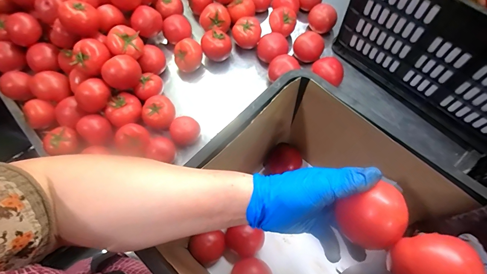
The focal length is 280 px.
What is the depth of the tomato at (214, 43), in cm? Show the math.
Endpoints: (215, 28), (215, 61)
Physical size ≈ 8.4 cm
Size in the image = 61 - 28 = 33 px
Depth = focal length · physical size / size in the image = 280 · 8.4 / 33 = 71.3 cm
